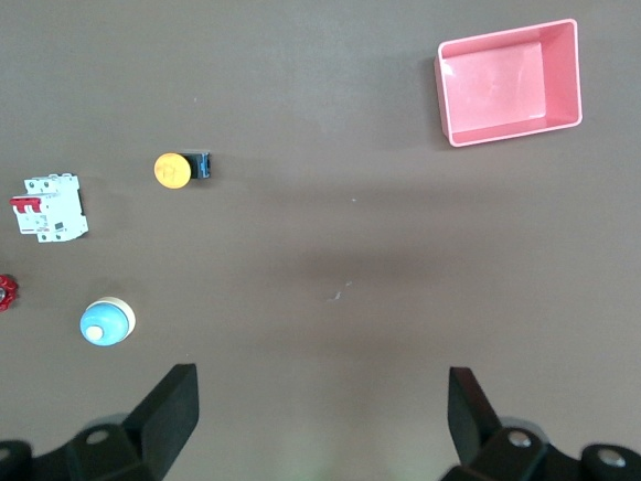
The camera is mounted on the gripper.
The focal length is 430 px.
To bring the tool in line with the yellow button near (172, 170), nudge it left.
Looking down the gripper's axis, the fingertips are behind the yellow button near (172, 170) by 0.314 metres.
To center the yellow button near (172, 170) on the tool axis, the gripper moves 0.186 metres to the left and 0.081 metres up.
